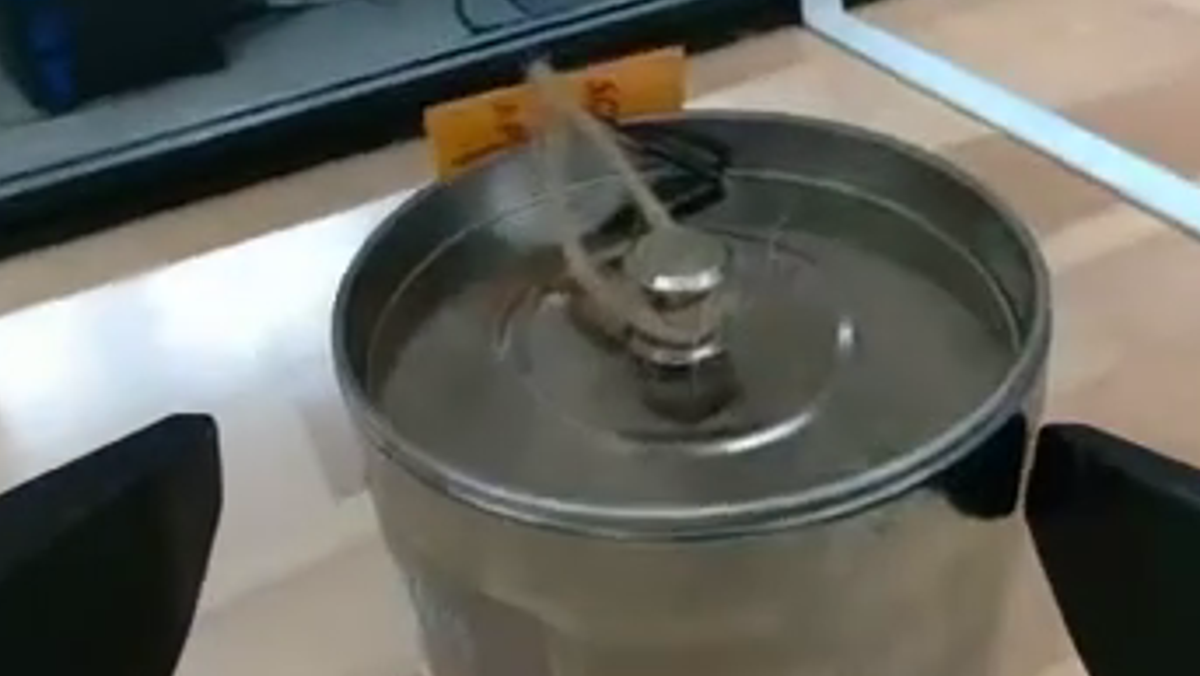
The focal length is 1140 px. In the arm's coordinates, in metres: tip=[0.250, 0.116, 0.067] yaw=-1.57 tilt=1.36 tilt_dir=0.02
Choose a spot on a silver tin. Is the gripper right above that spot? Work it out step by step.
Silver tin: pixel (680, 471)
Going straight down, the gripper lands at: (618, 469)
Error right in the picture ≈ 0.006 m
Error up in the picture ≈ -0.005 m
Picture right, in the arm's axes = (cos(yaw), sin(yaw)) = (cos(-1.57), sin(-1.57)) = (0.001, -1.000)
Picture up, in the arm's axes = (-sin(yaw), cos(yaw)) = (1.000, 0.001)
Move = error right * picture right + error up * picture up = 0.006 * (0.001, -1.000) + (-0.005) * (1.000, 0.001) = (-0.005, -0.006) m
Goal = tip + move = (0.250, 0.116) + (-0.005, -0.006) = (0.245, 0.110) m
Distance to move = sqrt((-0.005)^2 + (-0.006)^2) = 0.008 m
Lined up (within 0.02 m)? 0.008 < 0.02, so yes
